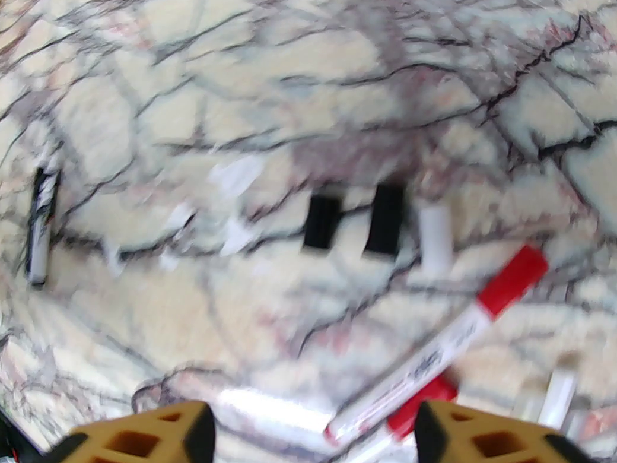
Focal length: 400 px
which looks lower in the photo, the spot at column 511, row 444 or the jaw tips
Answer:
the spot at column 511, row 444
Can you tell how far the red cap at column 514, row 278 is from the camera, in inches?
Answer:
6.5
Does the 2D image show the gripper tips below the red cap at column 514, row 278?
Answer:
yes
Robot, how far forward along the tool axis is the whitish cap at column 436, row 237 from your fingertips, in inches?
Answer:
3.6
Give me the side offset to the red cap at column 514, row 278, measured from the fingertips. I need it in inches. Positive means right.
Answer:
3.4
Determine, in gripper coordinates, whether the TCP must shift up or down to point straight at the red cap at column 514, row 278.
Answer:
down
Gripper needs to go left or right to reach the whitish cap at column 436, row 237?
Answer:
right
